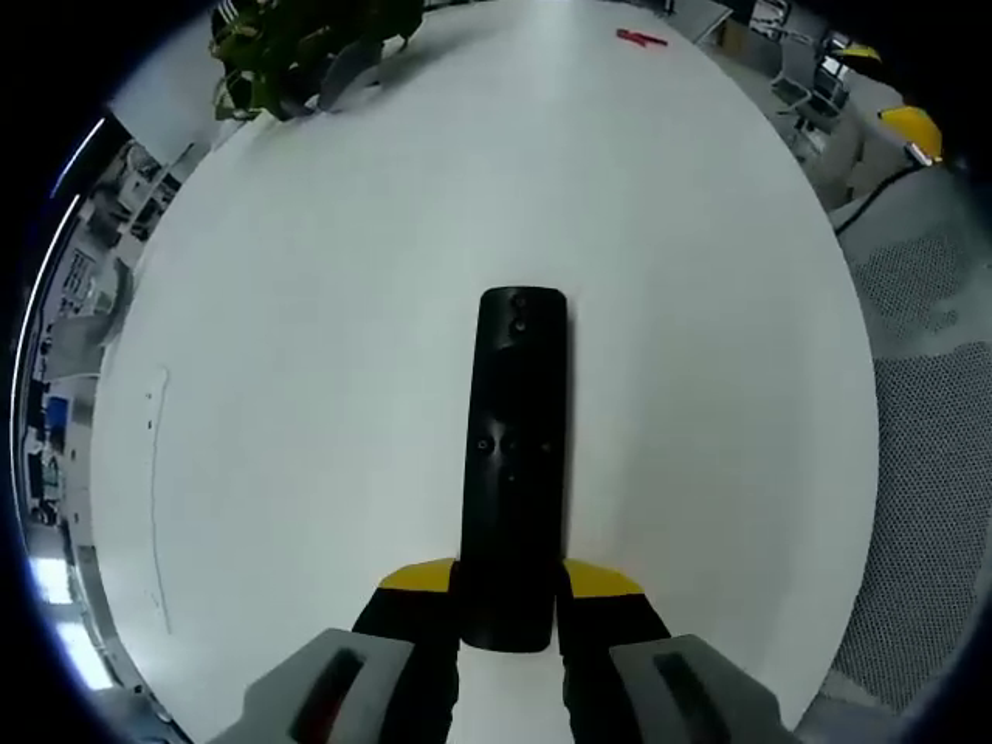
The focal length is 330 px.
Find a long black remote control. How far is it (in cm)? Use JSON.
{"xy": [507, 566], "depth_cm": 10.5}
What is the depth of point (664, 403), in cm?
13.4
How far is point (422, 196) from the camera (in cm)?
17.5
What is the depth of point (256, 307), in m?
0.173
